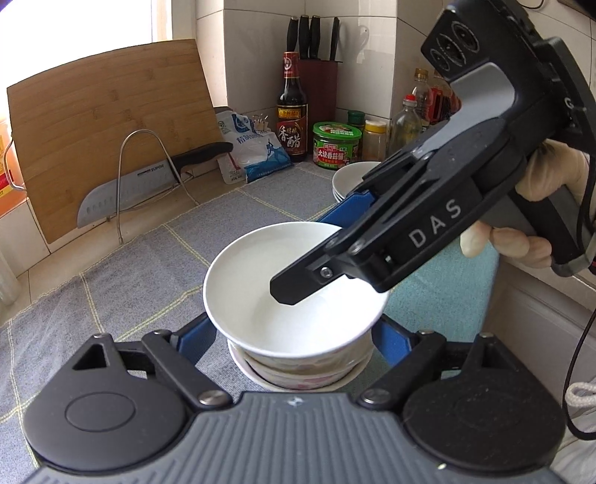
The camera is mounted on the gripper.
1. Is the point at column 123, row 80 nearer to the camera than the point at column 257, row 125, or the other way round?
The point at column 123, row 80.
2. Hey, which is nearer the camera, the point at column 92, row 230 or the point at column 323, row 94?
The point at column 92, row 230.
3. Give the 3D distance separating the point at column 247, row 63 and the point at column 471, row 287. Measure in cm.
59.3 centimetres.
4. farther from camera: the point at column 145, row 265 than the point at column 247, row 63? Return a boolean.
False
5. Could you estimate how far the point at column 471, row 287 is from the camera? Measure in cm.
29.7 centimetres.
